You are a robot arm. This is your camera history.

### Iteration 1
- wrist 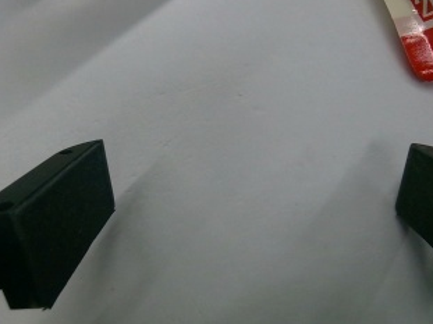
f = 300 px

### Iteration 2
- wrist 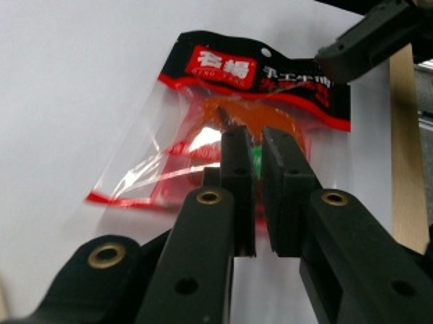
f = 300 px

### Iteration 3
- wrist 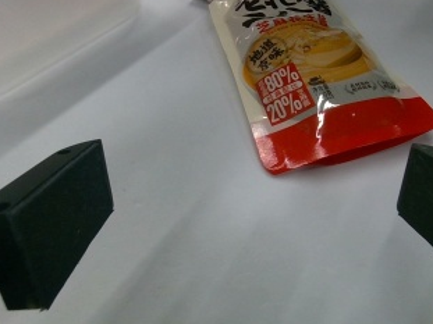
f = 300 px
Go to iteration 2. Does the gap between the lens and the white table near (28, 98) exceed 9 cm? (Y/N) Y.
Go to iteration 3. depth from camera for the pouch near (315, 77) 14.8 cm.
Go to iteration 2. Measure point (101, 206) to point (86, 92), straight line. 7.5 cm.
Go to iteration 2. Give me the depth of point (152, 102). 18.0 cm.
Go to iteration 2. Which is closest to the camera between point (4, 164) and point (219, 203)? Point (219, 203).
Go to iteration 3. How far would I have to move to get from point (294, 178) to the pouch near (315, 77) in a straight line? 5.2 cm.
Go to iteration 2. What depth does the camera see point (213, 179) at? 8.6 cm.
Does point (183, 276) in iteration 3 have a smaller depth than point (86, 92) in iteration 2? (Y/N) Y.
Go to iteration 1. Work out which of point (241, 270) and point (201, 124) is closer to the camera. Point (241, 270).
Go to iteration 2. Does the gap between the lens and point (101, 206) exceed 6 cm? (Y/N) Y.
